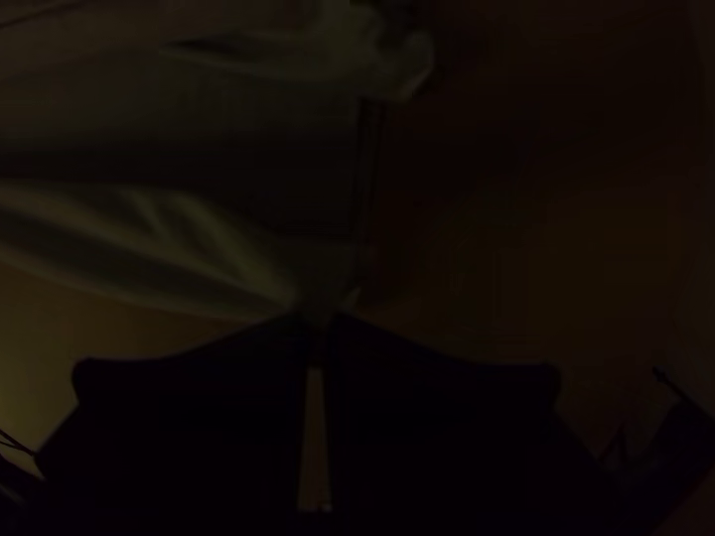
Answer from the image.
Query: Distance of point [397, 265] relative to the t-shirt at [140, 239]?
Result: 12.7 cm
Query: For this image, determine the depth of the t-shirt at [140, 239].
Result: 13.1 cm
Query: Quick sanity check: point [422, 248] more than 10 cm out from the camera?
Result: yes
Query: Is the camera more than 12 cm away from point [397, 265]?
Result: yes
